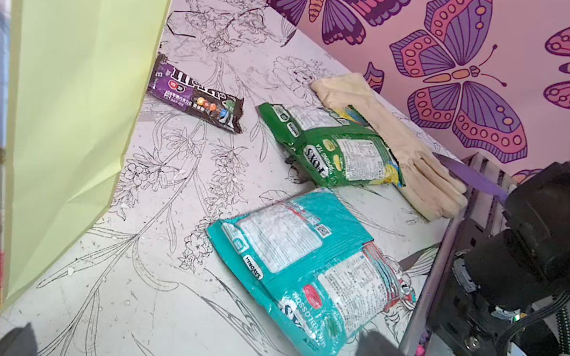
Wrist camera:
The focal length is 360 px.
Q: The paper bag at <78, 25> or point <460, 261>, which one's closer?
A: The paper bag at <78, 25>.
Q: Work out how far the paper bag at <78, 25> is from the green-and-yellow packet at <334, 145>. Use centimeters.
A: Roughly 35.0 cm.
Q: Tell me which of the green-and-yellow packet at <334, 145> and point <190, 160> is more distant from the lens.
A: The farther one is the green-and-yellow packet at <334, 145>.
Q: Work out whether point <532, 137> or point <157, 340> is the more distant one.
A: point <532, 137>
Q: How far from point <85, 205> is point <487, 33>? Use centimeters.
A: Roughly 65.0 cm in a straight line.
Q: Is point <132, 122> nearer to the point the photo was taken from than point <487, 33>? Write 1 for yes and 0 for no.
A: 1
